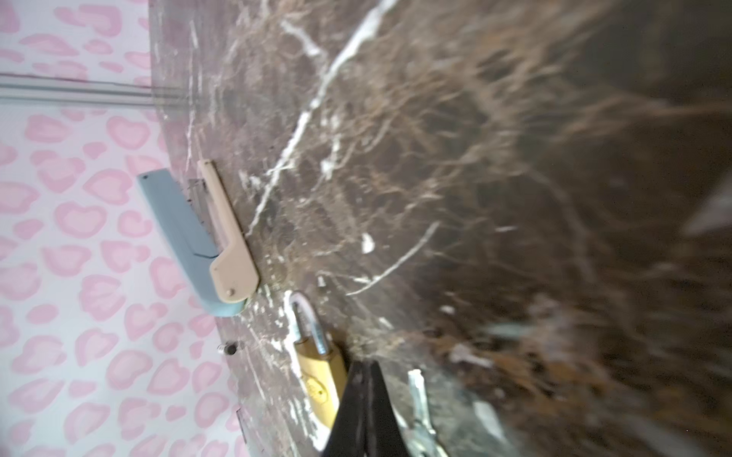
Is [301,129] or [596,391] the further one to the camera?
[301,129]

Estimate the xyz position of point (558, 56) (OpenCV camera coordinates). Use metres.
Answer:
(0.038, -0.032, 0.050)

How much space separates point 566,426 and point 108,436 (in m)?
0.79

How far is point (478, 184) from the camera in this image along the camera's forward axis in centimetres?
6.7

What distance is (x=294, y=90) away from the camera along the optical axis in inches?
4.86

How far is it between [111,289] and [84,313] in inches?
2.12

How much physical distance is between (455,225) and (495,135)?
0.03m

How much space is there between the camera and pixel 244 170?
205 millimetres

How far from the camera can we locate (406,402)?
111mm

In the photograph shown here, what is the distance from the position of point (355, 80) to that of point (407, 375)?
11.0 cm

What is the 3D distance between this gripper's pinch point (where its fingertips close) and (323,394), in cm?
5.8

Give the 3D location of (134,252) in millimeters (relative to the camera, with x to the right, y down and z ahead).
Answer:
(-500, 46, 557)

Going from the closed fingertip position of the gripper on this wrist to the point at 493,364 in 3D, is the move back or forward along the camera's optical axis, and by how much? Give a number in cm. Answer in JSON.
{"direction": "back", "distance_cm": 1.9}

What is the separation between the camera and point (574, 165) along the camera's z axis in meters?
0.05

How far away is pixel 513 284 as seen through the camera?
6.6cm

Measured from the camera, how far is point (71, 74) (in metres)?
0.48

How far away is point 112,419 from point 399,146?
77.1 centimetres

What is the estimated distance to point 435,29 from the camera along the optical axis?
0.07 m

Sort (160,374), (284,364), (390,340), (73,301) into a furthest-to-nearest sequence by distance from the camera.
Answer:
(160,374) → (73,301) → (284,364) → (390,340)

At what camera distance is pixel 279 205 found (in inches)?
6.56

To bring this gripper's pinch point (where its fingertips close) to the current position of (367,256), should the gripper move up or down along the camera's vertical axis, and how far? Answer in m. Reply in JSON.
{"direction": "up", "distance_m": 0.040}

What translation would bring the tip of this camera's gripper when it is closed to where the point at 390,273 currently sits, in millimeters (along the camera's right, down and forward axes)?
(11, -34, 6)

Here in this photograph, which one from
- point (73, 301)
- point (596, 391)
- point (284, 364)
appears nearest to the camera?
point (596, 391)

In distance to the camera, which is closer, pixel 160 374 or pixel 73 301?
pixel 73 301

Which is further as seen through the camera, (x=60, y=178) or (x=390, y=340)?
(x=60, y=178)

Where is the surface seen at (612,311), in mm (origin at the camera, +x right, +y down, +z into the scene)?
(51, 16, 52)

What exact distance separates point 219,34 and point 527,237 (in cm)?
22.6
